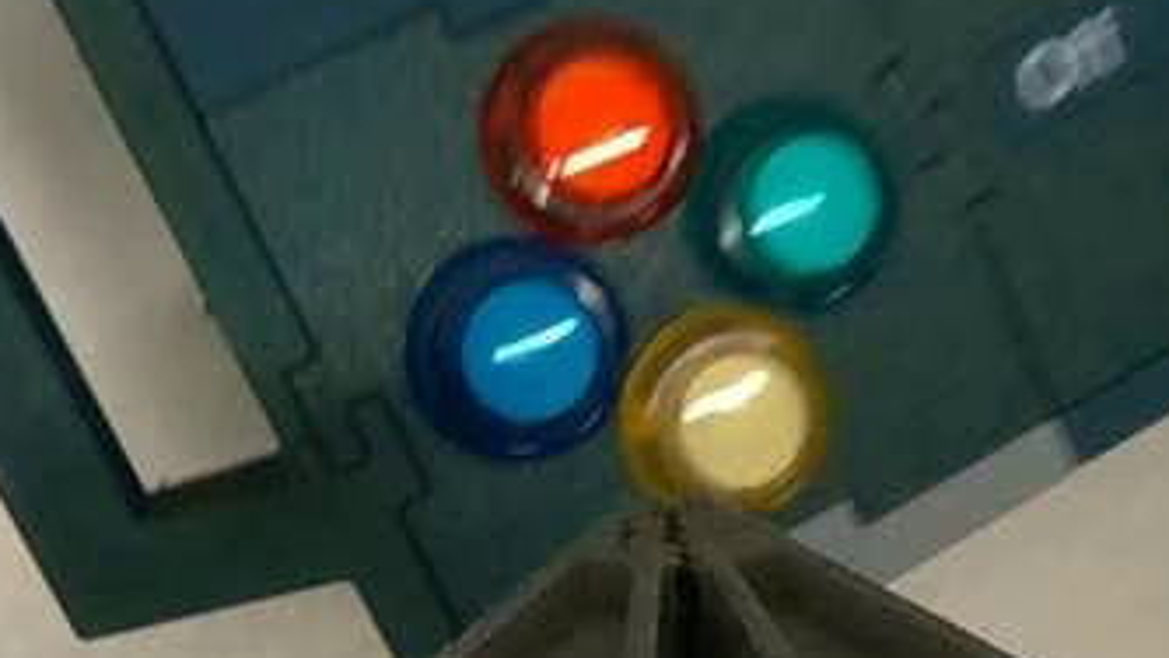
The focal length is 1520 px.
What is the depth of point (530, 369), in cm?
21.4
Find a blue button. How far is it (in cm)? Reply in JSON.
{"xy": [519, 348], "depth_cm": 21.4}
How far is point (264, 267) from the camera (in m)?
0.213
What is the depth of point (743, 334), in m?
0.226
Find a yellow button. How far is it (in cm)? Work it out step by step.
Position in the image: (722, 407)
Endpoints: (621, 407), (824, 407)
Apparent span = 824 - 621 = 203 px
Actual span ~ 3.1 cm
Depth = focal length * actual span / apparent span = 1520 * 3.1 / 203 = 23.2 cm
